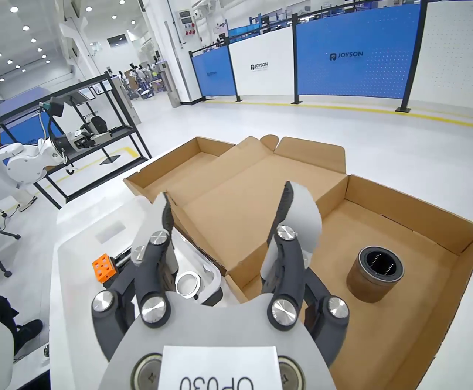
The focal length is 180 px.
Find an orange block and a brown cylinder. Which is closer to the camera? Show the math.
Orange block: pixel (101, 268), depth ≈ 34.2 cm
Brown cylinder: pixel (375, 274), depth ≈ 20.4 cm
Comparison: 20.4 < 34.2
Answer: brown cylinder
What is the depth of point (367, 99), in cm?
214.7
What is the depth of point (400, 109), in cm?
191.0
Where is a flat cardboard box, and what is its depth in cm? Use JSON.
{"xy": [406, 221], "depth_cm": 29.9}
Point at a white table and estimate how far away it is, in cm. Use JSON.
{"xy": [74, 219], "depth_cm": 59.0}
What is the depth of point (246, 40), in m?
2.794
